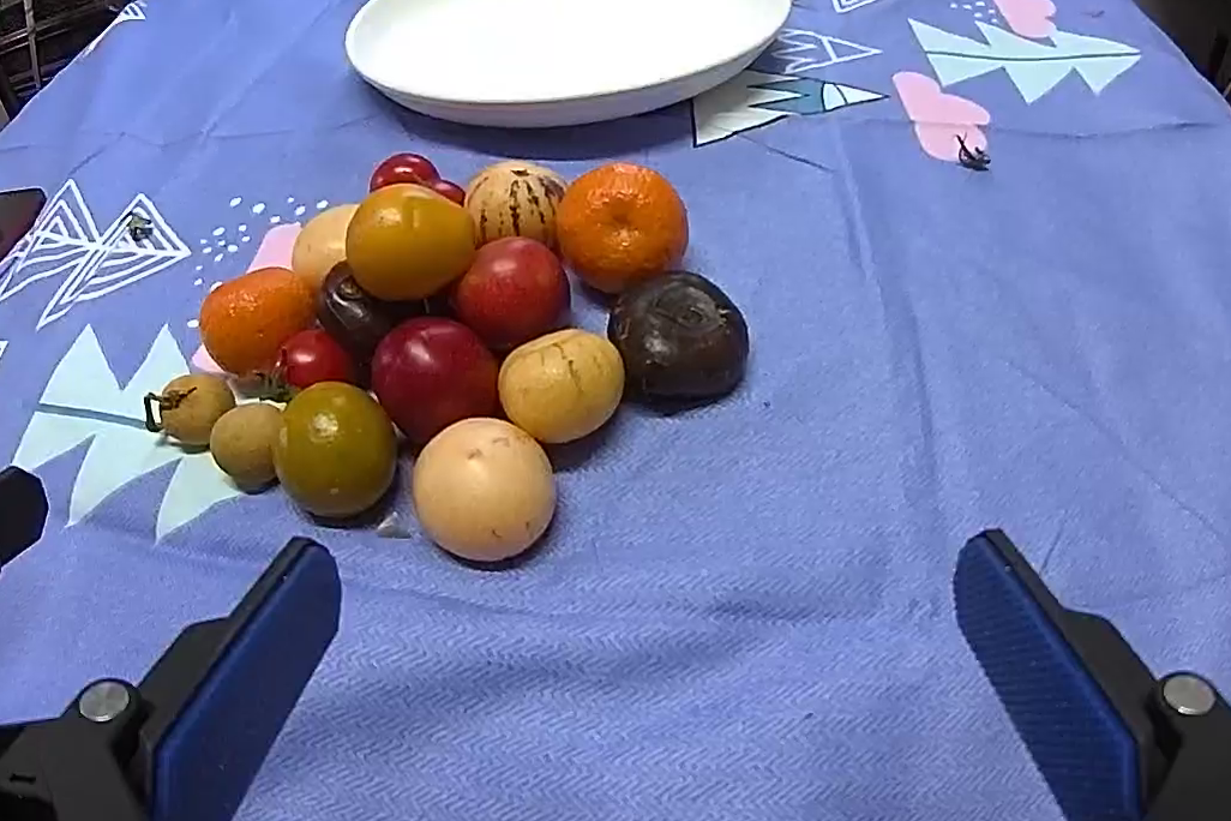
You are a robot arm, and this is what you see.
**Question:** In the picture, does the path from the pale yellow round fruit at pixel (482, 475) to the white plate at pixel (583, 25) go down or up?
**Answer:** up

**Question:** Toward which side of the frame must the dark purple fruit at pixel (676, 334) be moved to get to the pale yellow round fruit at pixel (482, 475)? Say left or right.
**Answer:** left

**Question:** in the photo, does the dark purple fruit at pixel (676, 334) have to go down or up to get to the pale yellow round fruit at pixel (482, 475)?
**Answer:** down

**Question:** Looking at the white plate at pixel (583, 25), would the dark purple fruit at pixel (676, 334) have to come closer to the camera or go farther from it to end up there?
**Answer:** farther

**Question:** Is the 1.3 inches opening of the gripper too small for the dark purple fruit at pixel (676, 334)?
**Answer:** yes

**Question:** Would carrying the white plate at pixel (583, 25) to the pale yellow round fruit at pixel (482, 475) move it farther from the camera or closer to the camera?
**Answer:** closer

